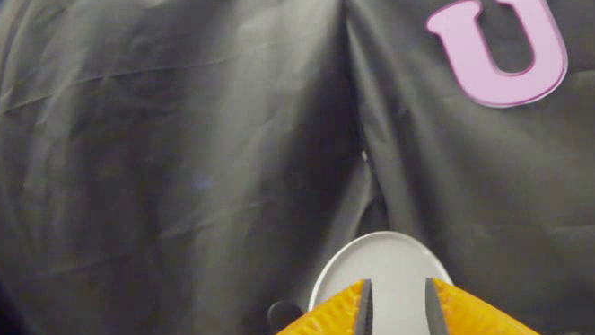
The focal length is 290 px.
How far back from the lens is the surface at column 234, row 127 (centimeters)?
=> 73.1
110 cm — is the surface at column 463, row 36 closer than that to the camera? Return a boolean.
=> true
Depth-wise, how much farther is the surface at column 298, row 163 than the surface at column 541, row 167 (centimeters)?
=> 37.8
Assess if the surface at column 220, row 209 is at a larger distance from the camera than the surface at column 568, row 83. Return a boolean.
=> true
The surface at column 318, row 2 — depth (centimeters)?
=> 79.7
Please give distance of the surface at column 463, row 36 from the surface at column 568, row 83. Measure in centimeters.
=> 24.5
